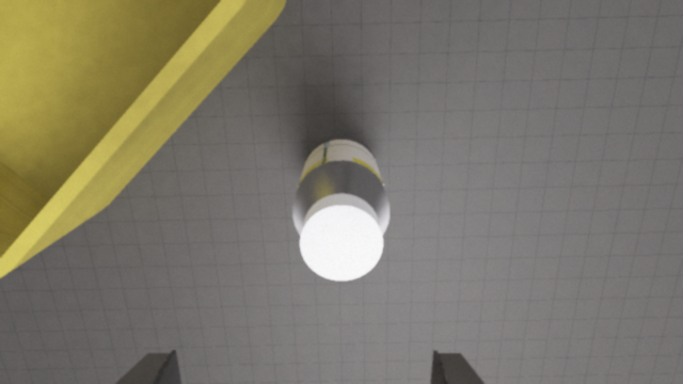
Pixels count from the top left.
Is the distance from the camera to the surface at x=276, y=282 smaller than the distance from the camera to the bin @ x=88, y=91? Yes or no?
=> No.
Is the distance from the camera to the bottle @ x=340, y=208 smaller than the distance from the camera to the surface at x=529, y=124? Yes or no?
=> Yes.
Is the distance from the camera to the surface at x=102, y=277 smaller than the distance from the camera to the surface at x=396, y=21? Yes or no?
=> No.
